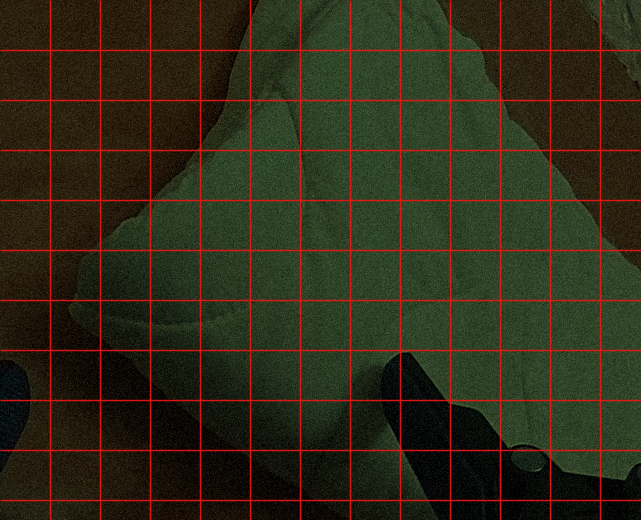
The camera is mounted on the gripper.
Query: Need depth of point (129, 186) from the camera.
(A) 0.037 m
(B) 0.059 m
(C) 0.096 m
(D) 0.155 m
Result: D
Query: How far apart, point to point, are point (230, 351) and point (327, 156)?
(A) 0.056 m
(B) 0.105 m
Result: A
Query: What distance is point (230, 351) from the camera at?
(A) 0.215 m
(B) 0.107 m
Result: B
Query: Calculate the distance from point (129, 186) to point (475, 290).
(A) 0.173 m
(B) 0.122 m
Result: B
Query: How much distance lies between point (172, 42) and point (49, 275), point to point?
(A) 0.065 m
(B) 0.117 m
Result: B
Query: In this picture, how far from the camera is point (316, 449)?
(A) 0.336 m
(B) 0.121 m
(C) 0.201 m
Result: B
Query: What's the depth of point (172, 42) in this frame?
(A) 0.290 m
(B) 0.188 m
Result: B
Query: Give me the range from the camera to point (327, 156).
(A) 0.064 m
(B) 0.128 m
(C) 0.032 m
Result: B
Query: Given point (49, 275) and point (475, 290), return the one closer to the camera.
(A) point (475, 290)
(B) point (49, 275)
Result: B
